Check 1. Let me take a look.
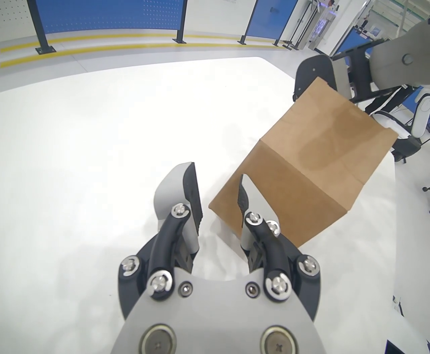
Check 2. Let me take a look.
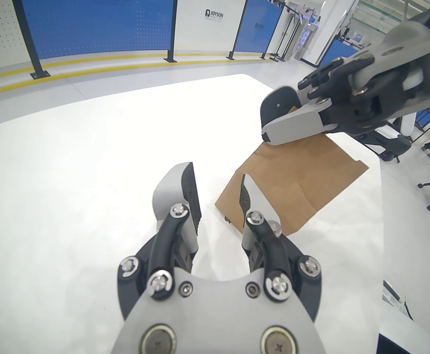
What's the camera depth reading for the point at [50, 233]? About 6.2 in.
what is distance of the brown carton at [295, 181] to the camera About 6.2 in.
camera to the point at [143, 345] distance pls About 1.8 in.
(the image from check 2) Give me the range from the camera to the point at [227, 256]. About 7.6 in.
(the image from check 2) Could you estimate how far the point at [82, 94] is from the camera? About 51.4 in.
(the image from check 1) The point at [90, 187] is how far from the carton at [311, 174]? About 8.4 in.
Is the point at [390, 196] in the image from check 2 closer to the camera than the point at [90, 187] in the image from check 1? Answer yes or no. No.
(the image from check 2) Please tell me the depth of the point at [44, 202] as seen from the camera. About 6.8 in.
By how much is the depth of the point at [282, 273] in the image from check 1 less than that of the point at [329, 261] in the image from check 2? 6.4 in.
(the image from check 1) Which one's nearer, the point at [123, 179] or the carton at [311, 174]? The carton at [311, 174].
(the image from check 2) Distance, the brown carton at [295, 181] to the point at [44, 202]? About 11.0 in.
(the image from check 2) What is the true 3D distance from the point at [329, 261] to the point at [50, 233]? About 13.7 in.
